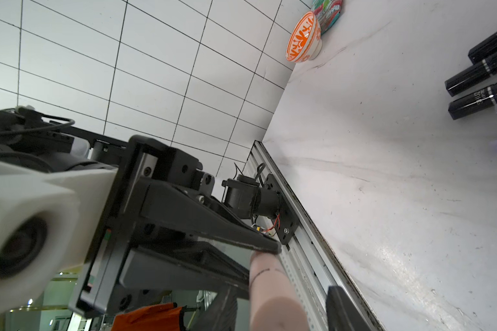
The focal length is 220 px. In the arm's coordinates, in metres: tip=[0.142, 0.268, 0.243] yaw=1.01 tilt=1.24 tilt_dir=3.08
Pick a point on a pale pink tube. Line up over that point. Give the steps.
Pale pink tube: at (279, 325)
Where the gripper would land: (474, 304)
Offset right in the image ≈ 0.025 m (as if seen from straight overhead; perspective puts the point's pixel left of the landing spot)
Offset up in the image ≈ -0.008 m
Image right, in the arm's axes = (cos(yaw), sin(yaw)) = (cos(1.01), sin(1.01)) = (0.532, 0.847)
Image up, in the arm's axes = (-sin(yaw), cos(yaw)) = (-0.847, 0.532)
Move = offset right * image right + offset up * image up = 0.025 * (0.532, 0.847) + (-0.008) * (-0.847, 0.532) = (0.020, 0.017) m
Target = tip + move = (0.142, 0.268) + (0.020, 0.017) = (0.162, 0.285) m
Distance to move = sqrt(0.020^2 + 0.017^2) = 0.026 m
Already lined up (within 0.02 m)? 0.026 >= 0.02, so no
